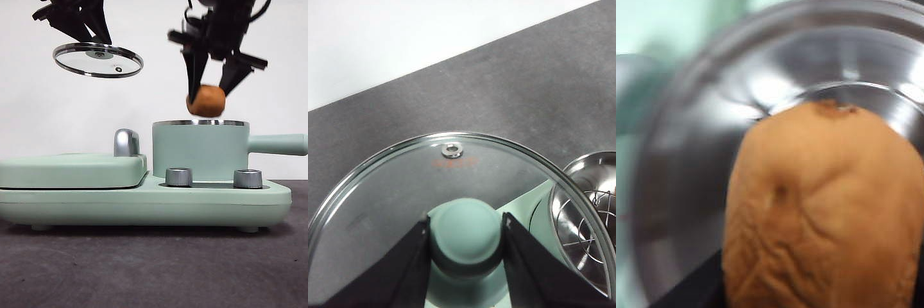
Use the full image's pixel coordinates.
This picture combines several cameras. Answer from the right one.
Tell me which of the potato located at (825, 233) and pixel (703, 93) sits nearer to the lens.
potato located at (825, 233)

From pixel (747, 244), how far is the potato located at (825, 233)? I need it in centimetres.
1.6

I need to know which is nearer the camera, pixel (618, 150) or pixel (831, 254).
pixel (831, 254)

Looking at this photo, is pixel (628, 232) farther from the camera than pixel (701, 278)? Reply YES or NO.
YES

